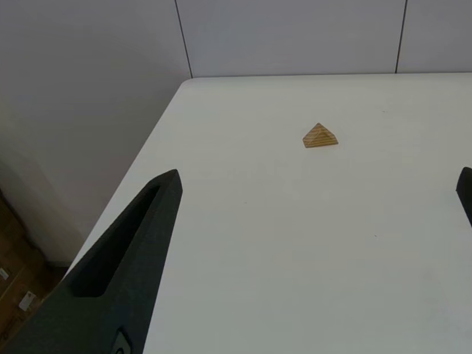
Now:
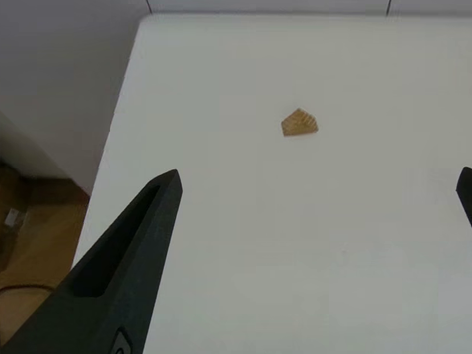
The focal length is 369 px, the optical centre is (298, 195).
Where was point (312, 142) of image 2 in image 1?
[331, 153]
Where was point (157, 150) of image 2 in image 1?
[184, 158]
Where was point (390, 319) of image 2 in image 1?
[430, 292]
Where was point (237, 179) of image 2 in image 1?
[259, 177]
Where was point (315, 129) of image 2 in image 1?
[335, 142]
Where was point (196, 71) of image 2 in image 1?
[226, 108]
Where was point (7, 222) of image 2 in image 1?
[21, 304]
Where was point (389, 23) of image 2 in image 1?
[399, 77]
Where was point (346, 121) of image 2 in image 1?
[365, 137]
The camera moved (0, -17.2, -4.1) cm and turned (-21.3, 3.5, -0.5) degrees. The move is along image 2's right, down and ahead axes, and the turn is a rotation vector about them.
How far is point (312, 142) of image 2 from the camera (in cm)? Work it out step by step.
Match in image 1: (331, 153)
Lens distortion: small
With the camera's turn undone = (331, 153) rotated by (21.3, -3.5, 0.5) degrees = (312, 1)
Shift in y = 1 - 142 = -141 px
Pixels from centre = 1 - 195 = -194 px
Depth = (focal length * move down - pixels from centre * move ahead) / shift = (369 * (-17.2) - (-194) * (-4.1)) / (-141) = (-6346.8 - 795.4) / (-141) = -7142.2 / (-141) = 50.7 cm
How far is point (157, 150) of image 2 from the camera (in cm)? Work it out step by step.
Match in image 1: (184, 158)
Lens distortion: small
With the camera's turn undone = (184, 158) rotated by (21.3, -3.5, 0.5) degrees = (144, 3)
Shift in y = 3 - 150 = -147 px
Pixels from centre = 3 - 195 = -192 px
Depth = (focal length * move down - pixels from centre * move ahead) / shift = (369 * (-17.2) - (-192) * (-4.1)) / (-147) = (-6346.8 - 787.2) / (-147) = -7134 / (-147) = 48.5 cm
